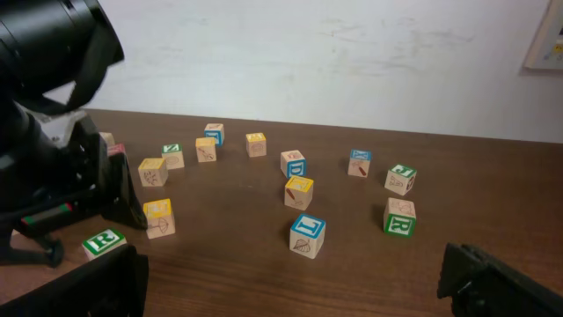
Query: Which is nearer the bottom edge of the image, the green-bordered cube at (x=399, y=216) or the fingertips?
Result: the fingertips
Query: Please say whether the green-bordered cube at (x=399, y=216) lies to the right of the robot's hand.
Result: yes
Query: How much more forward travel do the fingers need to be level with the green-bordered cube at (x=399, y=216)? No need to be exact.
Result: 8 inches
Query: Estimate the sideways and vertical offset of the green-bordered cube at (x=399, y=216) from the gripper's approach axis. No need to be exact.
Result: right 6 inches; down 5 inches
